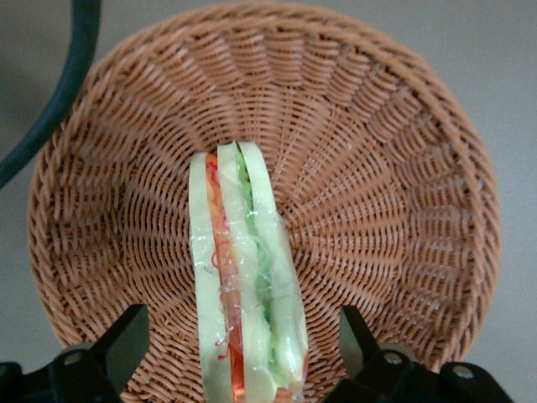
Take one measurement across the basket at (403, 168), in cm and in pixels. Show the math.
Real span ≈ 28.5 cm
Edge pixels: (29, 202), (497, 202)
Span in the image = 497 - 29 = 468 px
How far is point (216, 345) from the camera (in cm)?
15.0
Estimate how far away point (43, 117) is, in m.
0.201
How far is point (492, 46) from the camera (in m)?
0.227
